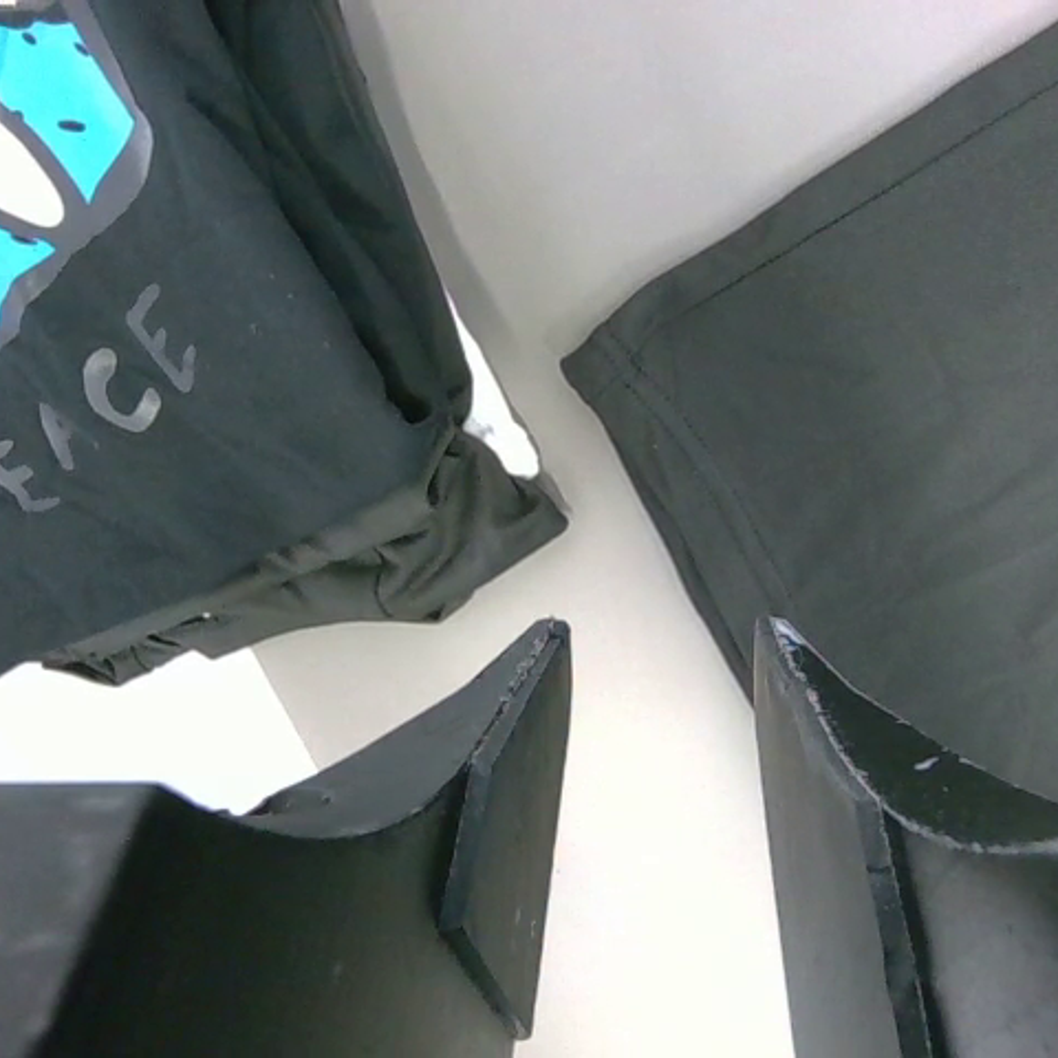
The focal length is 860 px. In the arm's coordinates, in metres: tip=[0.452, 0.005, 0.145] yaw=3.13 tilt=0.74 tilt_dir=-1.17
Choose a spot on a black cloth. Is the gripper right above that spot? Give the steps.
Black cloth: at (990, 413)
Where the gripper would land: (800, 516)
Gap right in the image ≈ 0.052 m
Gap up in the image ≈ 0.032 m
Image right, in the arm's axes = (cos(yaw), sin(yaw)) = (cos(3.13), sin(3.13)) = (-1.000, 0.012)
Image up, in the arm's axes = (-sin(yaw), cos(yaw)) = (-0.012, -1.000)
Move = gap right * image right + gap up * image up = 0.052 * (-1.000, 0.012) + 0.032 * (-0.012, -1.000) = (-0.052, -0.031) m
New position = tip + move = (0.452, 0.005) + (-0.052, -0.031) = (0.400, -0.026) m
Distance to move = sqrt((-0.052)^2 + (-0.031)^2) = 0.061 m
Lined up (within 0.02 m)? 0.061 >= 0.02, so no
